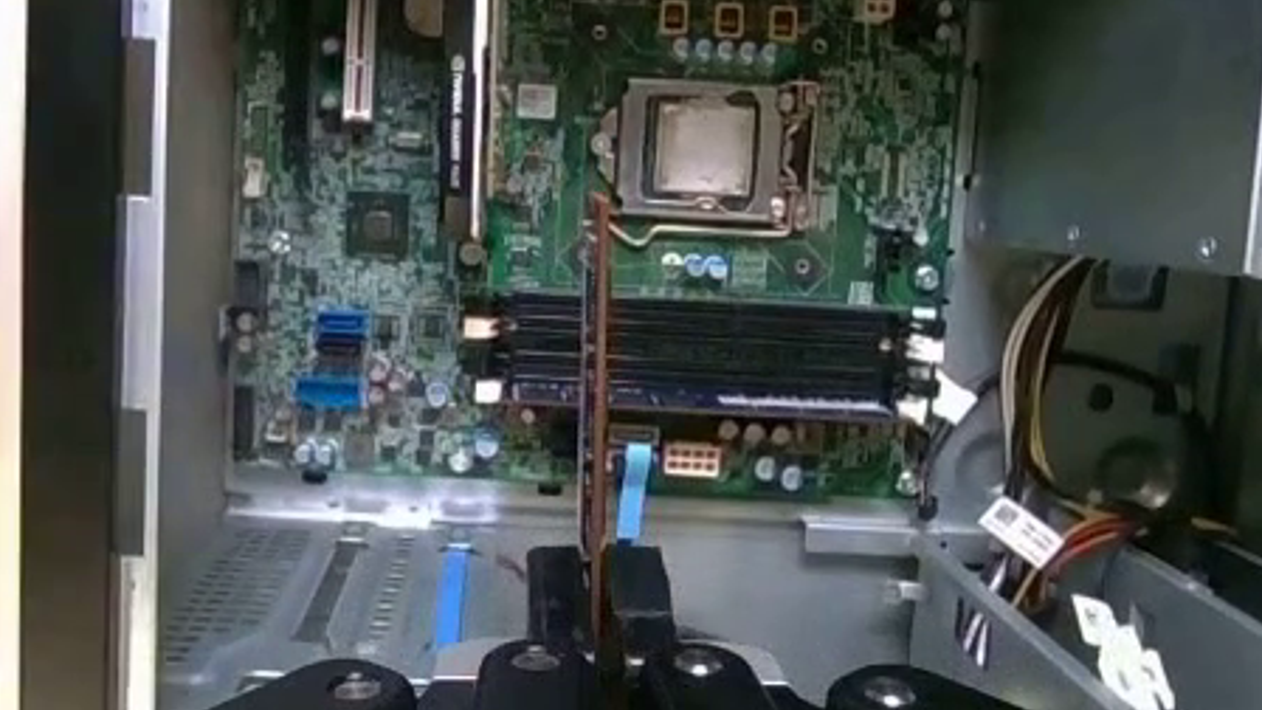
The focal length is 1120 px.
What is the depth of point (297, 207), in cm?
38.2
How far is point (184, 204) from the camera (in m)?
0.33
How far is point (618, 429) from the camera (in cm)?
37.7
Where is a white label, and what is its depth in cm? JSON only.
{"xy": [1007, 522], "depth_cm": 37.0}
